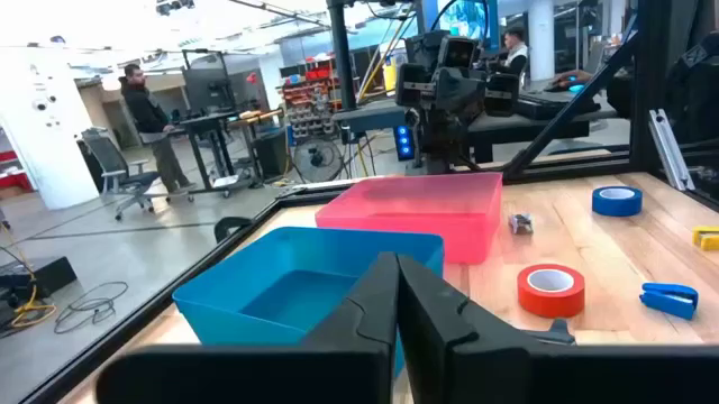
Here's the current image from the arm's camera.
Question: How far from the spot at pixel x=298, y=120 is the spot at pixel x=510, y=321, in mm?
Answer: 4111 mm

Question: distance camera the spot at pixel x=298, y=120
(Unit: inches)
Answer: About 165.9 in from the camera.

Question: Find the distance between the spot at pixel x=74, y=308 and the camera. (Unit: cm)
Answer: 253.4 cm.

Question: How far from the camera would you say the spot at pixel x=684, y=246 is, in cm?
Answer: Its depth is about 41.3 cm.

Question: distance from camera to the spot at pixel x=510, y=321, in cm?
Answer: That's 35.4 cm.

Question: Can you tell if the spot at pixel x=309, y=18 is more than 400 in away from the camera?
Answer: Nope

